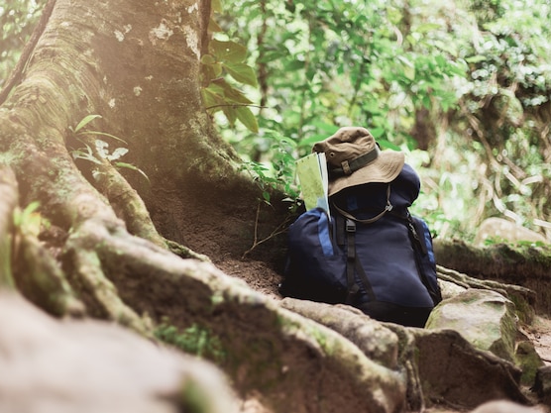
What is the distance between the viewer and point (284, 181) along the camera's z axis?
3747 mm

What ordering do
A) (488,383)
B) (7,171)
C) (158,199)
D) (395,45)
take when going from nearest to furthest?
(7,171), (488,383), (158,199), (395,45)

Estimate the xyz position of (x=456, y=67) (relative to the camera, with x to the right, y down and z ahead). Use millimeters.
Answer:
(2065, -1584, 5989)

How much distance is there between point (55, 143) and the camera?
2.27m

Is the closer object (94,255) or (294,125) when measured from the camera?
(94,255)

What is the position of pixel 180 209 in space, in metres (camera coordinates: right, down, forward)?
(-0.60, 0.02, 3.30)

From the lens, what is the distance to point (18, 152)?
2.09 metres

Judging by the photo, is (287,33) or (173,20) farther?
(287,33)

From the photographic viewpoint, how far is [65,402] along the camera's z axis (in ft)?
2.96

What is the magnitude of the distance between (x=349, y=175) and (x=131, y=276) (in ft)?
6.63

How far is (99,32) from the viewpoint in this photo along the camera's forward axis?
3024mm

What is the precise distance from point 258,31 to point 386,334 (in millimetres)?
6145

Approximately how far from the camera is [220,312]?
5.15 ft

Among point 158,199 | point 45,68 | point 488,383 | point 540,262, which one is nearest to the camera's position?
point 488,383

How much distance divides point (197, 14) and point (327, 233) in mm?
1739

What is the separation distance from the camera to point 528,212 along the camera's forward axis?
8.79 m

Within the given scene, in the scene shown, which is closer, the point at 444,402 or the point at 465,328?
the point at 444,402

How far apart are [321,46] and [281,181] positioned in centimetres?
306

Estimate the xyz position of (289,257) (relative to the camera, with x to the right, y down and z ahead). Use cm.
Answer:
(9, 31, 320)

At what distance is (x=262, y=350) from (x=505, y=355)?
1518 mm

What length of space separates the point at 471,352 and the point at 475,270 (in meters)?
3.02

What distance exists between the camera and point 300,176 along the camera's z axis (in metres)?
3.42

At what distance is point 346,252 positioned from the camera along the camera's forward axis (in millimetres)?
3063
